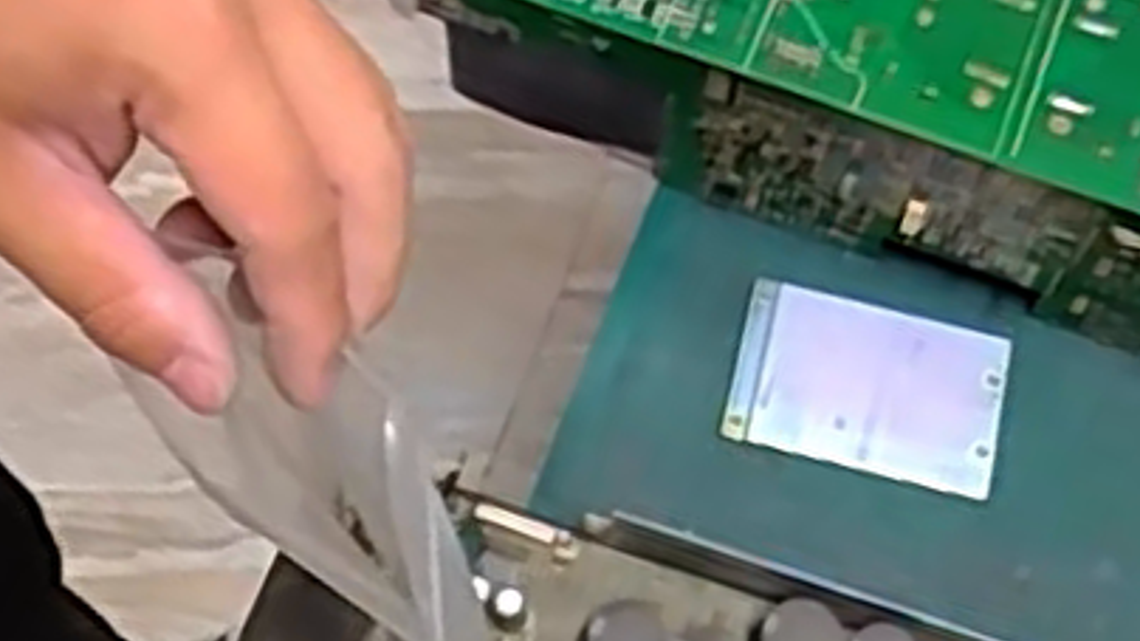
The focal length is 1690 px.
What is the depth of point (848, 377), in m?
0.684
